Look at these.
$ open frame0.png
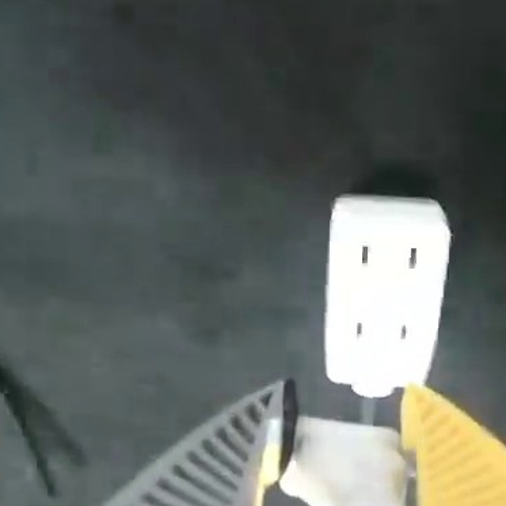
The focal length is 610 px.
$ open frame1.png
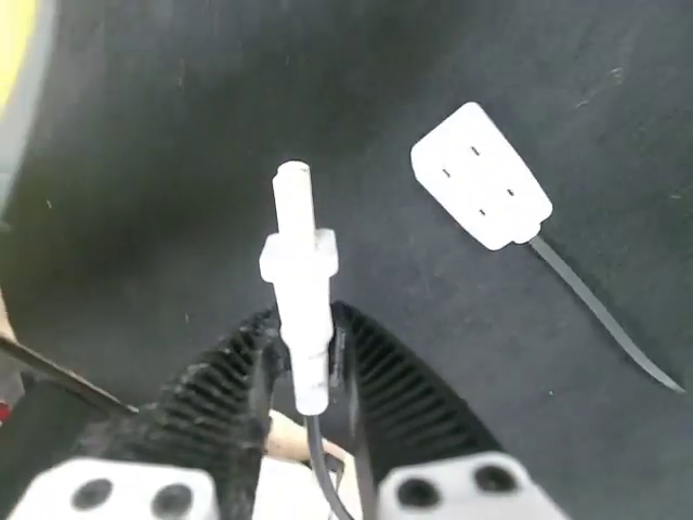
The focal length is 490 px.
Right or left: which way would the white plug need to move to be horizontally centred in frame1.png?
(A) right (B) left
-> (B) left
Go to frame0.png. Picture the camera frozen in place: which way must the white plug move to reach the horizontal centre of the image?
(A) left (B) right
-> (A) left
